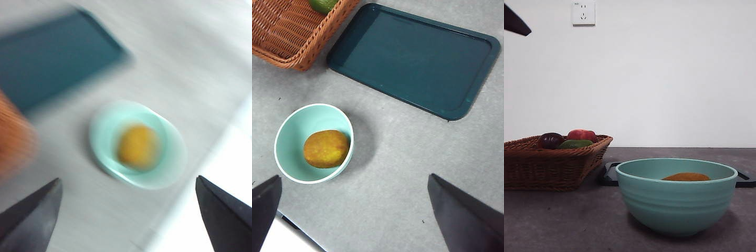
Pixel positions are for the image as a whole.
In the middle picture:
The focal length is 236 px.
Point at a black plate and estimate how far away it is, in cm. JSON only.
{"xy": [413, 58], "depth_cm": 41.2}
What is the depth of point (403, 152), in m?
0.36
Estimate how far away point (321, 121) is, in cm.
39.7
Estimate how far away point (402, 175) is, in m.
0.35
